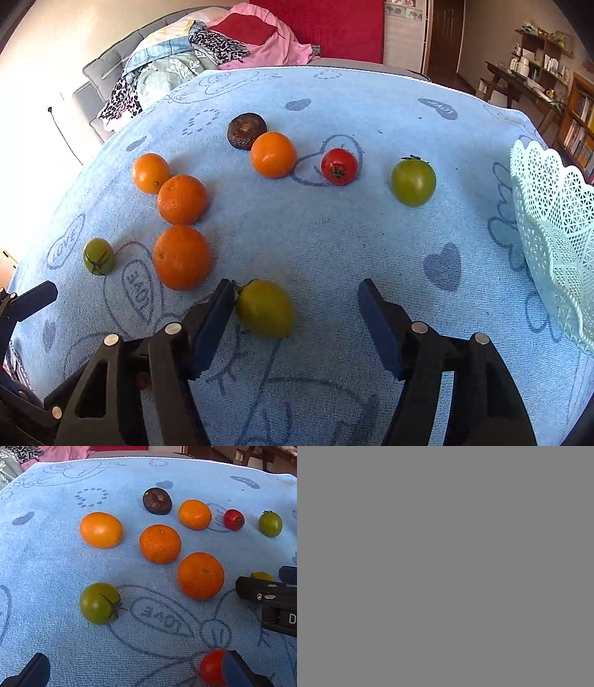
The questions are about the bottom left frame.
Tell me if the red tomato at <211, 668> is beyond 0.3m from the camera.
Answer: no
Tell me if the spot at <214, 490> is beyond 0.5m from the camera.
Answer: no
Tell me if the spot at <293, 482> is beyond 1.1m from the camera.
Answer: no
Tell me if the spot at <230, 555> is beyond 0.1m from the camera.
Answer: yes
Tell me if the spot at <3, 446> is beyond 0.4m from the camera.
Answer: yes
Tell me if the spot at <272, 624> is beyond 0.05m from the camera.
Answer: yes
